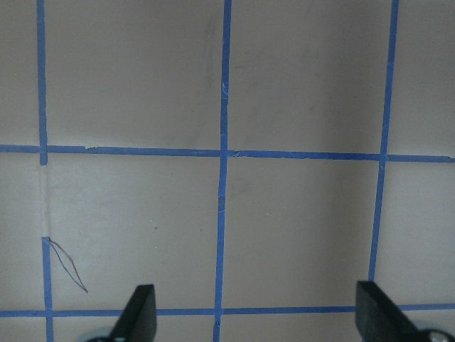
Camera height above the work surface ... 18.5 inches
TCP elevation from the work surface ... 12.6 inches
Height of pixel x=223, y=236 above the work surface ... 0.0 inches
